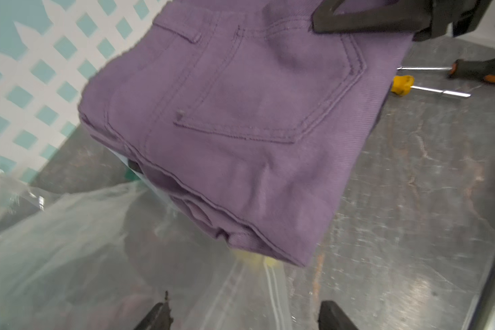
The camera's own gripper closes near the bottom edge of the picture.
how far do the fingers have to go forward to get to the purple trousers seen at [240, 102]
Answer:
~14 centimetres.
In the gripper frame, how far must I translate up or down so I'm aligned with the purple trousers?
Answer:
6 centimetres up.
